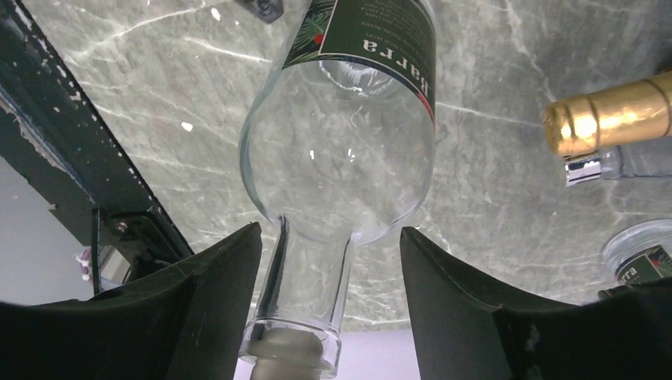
Carrying the brown gold-foiled bottle to the dark label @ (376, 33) means a horizontal move to the left in the frame.
Along the image's vertical axis, the brown gold-foiled bottle is displaced from the dark label in this direction: down.
